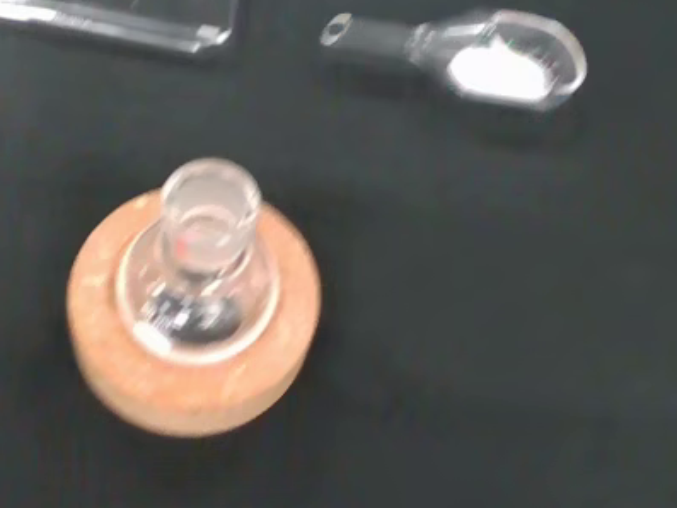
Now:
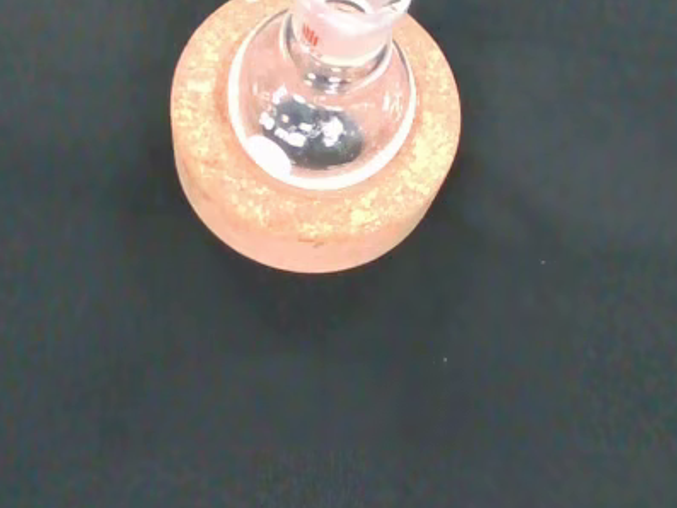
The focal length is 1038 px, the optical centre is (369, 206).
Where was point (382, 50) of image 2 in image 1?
[241, 253]
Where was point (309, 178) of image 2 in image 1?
[187, 355]
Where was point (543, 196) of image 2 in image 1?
[397, 361]
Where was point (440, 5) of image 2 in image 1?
[310, 199]
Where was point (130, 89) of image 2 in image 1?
[38, 279]
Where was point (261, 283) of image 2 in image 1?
[149, 447]
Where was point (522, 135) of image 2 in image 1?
[379, 308]
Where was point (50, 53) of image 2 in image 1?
out of view
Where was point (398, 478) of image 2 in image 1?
out of view
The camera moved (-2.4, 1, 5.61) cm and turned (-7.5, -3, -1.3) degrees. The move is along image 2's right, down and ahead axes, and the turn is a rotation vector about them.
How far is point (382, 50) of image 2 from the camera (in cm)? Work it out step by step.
Same point in image 1: (241, 253)
Lens distortion: small
Corrected for the turn = (241, 253) rotated by (7.5, 3, 1.3) degrees = (296, 115)
Parallax in x = 296 - 382 = -86 px
Pixels from centre = 296 - 369 = -73 px
Depth = (focal length · move right - pixels from centre · move ahead) / parallax = (1038 · (-2.4) - (-73) · 5.61) / (-86) = (-2491.2 - (-409.53)) / (-86) = -2081.67 / (-86) = 24.2 cm
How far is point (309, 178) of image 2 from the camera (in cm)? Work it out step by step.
Same point in image 1: (187, 355)
Lens distortion: small
Corrected for the turn = (187, 355) rotated by (7.5, 3, 1.3) degrees = (242, 214)
Parallax in x = 242 - 309 = -67 px
Pixels from centre = 242 - 369 = -127 px
Depth = (focal length · move right - pixels from centre · move ahead) / parallax = (1038 · (-2.4) - (-127) · 5.61) / (-67) = (-2491.2 - (-712.47)) / (-67) = -1778.73 / (-67) = 26.5 cm
